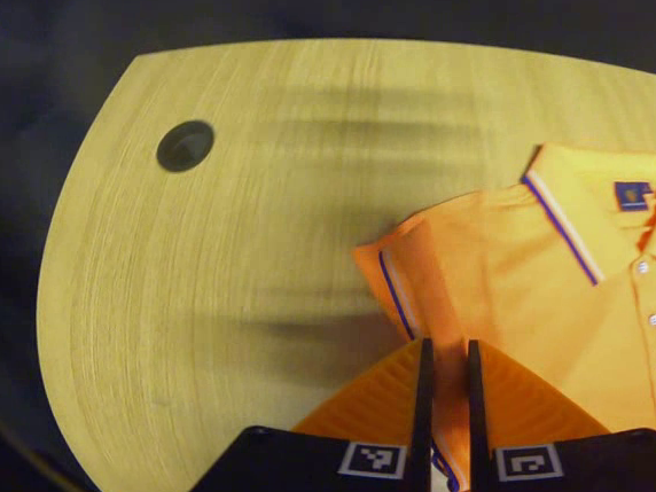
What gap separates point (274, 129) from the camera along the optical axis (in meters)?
0.304

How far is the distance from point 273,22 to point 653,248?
1.401 feet

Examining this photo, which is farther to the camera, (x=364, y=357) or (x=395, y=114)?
(x=395, y=114)

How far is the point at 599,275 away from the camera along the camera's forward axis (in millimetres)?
213

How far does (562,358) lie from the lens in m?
0.202

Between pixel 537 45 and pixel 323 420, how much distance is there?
41.9 centimetres

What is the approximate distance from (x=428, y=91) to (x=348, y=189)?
0.139m

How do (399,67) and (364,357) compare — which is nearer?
(364,357)

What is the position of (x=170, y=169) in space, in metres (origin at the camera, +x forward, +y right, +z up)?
(0.301, -0.145, 0.068)

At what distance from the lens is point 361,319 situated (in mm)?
236

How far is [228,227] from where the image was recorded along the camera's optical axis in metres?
0.275

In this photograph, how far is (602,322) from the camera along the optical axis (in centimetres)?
20.2

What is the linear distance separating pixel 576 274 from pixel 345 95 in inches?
10.31

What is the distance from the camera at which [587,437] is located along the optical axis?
0.059 m

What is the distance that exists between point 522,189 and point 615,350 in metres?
0.160

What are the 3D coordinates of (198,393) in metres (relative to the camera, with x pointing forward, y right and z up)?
(0.231, -0.100, -0.118)

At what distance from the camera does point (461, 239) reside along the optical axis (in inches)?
9.65

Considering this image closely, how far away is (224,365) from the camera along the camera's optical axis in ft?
0.777

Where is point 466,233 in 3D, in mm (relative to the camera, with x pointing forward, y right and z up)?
(246, 97, 9)

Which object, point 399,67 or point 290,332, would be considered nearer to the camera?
point 290,332

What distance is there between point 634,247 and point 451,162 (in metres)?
0.171
